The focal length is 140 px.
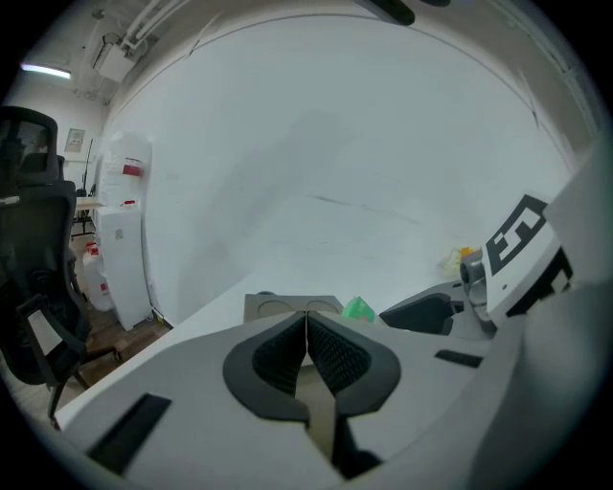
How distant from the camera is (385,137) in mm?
355

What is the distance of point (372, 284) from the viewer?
0.435 meters

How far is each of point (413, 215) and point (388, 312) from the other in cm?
35.8

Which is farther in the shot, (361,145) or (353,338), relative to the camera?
(361,145)

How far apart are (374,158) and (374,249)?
0.910 feet

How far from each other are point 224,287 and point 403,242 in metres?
0.690

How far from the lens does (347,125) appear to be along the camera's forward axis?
1.216ft

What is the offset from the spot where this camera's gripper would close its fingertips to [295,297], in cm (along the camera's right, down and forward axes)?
(-3.5, 7.6, 22.6)

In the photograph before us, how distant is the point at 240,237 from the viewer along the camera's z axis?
497 mm

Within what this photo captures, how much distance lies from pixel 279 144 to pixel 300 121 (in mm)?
106

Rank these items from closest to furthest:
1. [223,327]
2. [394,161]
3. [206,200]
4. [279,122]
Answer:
[223,327]
[394,161]
[279,122]
[206,200]

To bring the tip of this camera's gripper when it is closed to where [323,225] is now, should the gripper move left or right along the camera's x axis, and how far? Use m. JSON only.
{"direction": "right", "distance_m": 0.043}

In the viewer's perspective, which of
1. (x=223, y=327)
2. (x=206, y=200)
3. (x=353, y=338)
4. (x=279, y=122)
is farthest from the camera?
(x=206, y=200)

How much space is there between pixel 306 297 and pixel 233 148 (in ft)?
1.866

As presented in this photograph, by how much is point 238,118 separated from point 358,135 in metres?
0.458

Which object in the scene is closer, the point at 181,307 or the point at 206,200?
the point at 206,200

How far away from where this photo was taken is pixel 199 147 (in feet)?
1.569

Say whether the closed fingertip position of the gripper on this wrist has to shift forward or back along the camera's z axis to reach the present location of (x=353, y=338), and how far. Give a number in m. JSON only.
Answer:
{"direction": "back", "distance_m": 0.044}

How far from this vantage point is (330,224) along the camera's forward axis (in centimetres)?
43.1

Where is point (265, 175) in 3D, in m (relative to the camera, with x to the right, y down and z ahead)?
(-0.135, -0.226, 0.445)

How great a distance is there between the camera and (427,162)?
34.0cm

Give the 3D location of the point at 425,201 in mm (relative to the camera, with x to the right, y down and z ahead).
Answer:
(367, -130, 364)

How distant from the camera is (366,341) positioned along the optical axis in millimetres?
62

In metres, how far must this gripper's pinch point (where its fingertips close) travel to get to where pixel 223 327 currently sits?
0.254

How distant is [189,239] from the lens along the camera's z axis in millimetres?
558

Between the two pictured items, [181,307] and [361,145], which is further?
[181,307]

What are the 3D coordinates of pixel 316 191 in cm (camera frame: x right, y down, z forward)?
(3.0, -15.7, 42.4)
